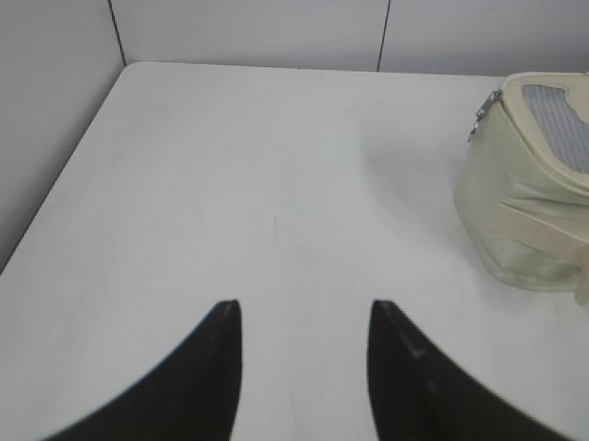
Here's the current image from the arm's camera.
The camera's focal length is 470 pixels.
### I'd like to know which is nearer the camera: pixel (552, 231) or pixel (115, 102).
pixel (552, 231)

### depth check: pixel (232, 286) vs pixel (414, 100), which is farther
pixel (414, 100)

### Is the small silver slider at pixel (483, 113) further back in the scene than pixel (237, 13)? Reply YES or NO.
NO

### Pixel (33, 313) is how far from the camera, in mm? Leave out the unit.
418

